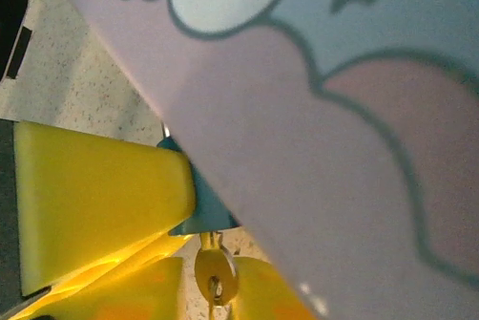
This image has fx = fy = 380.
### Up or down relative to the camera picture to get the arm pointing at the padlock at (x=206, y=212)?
up

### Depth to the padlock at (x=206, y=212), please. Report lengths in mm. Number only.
89

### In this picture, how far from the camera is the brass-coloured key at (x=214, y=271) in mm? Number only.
96

